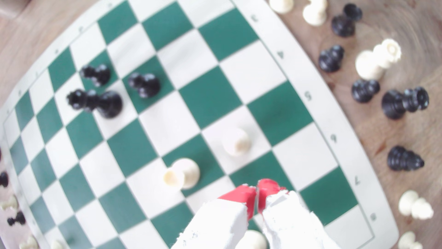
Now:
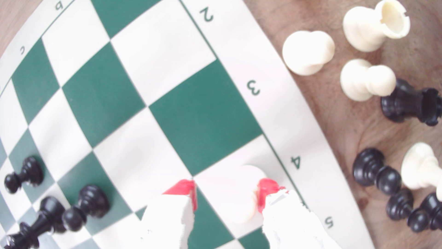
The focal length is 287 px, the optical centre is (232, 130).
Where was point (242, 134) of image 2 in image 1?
[248, 38]
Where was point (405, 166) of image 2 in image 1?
[357, 63]
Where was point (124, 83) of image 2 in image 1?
[182, 15]
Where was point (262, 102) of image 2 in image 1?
[258, 22]
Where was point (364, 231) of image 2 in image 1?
[337, 108]
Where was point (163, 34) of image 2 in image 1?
out of view
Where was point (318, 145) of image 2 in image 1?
[292, 44]
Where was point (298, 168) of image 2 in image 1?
[281, 57]
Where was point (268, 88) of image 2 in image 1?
[262, 15]
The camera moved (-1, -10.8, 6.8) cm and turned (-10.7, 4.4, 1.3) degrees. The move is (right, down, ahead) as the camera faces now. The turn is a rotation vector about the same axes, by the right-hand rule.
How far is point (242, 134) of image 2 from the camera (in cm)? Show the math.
Match in image 1: (248, 38)
Lens distortion: too large to triangulate
Depth by eye ~ 12.1 cm
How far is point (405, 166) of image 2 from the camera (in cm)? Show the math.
Match in image 1: (357, 63)
Lens distortion: too large to triangulate
Depth by eye ~ 12.0 cm
